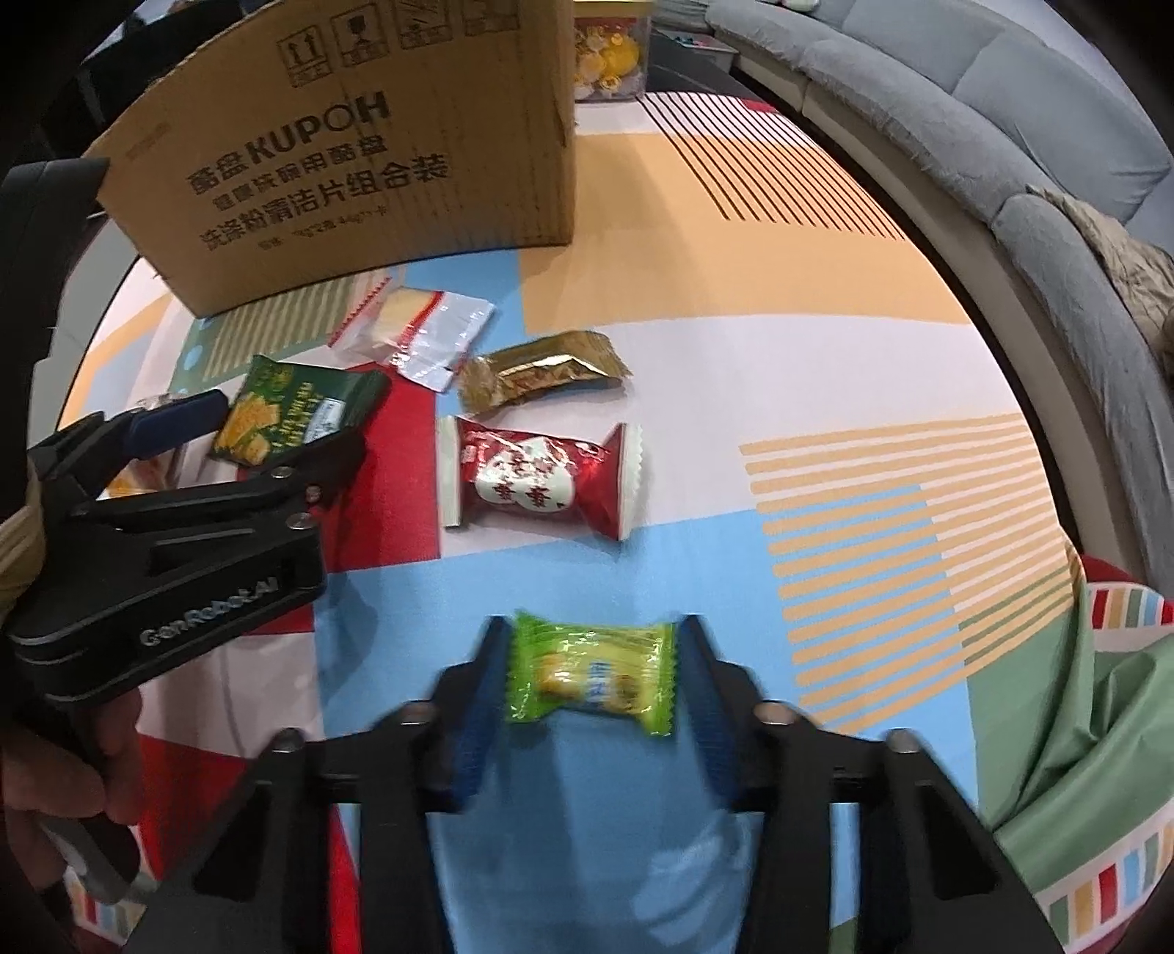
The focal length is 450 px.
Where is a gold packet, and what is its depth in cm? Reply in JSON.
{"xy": [548, 362], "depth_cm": 14.2}
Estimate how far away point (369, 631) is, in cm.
12.7
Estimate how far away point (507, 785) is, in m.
0.111
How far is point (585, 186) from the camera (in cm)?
20.2
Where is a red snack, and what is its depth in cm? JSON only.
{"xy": [523, 472], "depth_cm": 12.3}
